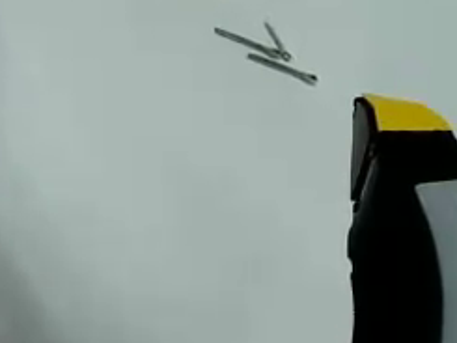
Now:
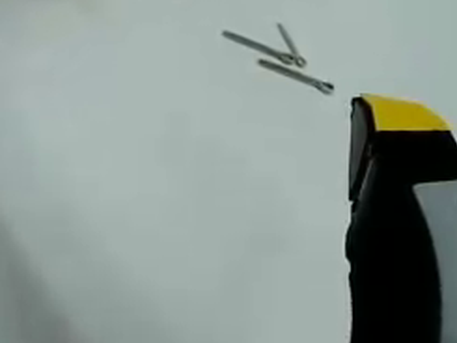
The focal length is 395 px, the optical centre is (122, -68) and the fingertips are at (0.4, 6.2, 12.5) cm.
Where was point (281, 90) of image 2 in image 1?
[270, 84]
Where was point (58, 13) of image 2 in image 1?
[60, 11]
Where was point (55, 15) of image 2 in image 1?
[56, 13]
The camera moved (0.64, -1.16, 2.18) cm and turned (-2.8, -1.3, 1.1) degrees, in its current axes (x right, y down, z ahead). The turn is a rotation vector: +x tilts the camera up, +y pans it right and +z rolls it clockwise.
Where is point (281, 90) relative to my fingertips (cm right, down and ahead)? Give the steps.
Same point in image 1: (270, 84)
Lens distortion: too large to triangulate
Depth ≈ 21.4 cm
Right of the camera ≈ 9.7 cm
Down from the camera ≈ 9.7 cm
Offset = (right, down, depth) - fingertips = (9.7, 9.7, 21.4) - (0.4, 6.2, 12.5) = (9.3, 3.5, 8.9) cm
Between the fingers? no
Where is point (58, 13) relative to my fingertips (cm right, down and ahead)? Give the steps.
Same point in image 1: (60, 11)
Lens distortion: small
With the camera's turn undone = (60, 11) rotated by (2.8, 1.3, -1.1) degrees = (71, -8)
Shift in y = -8 - 13 = -21 px
Pixels from centre = -8 - (-68) = 60 px
Depth = (focal length * move down - pixels from centre * move ahead) / shift = (395 * (-1.16) - 60 * 2.18) / (-21) = (-458.2 - 130.8) / (-21) = -589 / (-21) = 28.0 cm
Right of the camera ≈ -4.7 cm
Down from the camera ≈ 5.9 cm
Offset = (right, down, depth) - fingertips = (-4.7, 5.9, 28.0) - (0.4, 6.2, 12.5) = (-5.1, -0.3, 15.5) cm
Between the fingers? no
